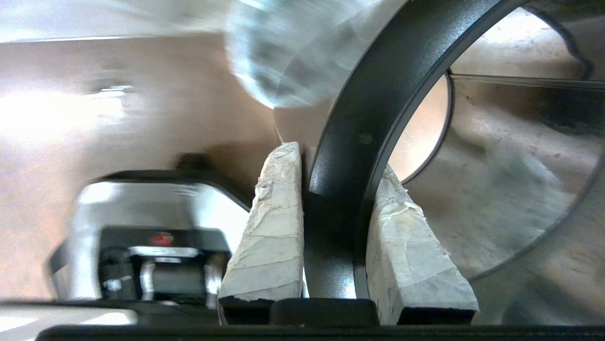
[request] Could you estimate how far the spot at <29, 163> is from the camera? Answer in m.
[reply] Approximately 0.834 m.
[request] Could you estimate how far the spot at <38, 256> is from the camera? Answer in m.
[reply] Approximately 0.912 m.
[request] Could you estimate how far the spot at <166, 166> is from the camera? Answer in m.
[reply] Approximately 0.820 m.
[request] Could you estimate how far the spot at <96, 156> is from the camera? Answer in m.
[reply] Approximately 0.822 m.
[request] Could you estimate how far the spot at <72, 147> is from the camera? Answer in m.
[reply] Approximately 0.820 m.
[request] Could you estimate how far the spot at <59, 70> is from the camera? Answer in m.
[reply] Approximately 0.765 m.
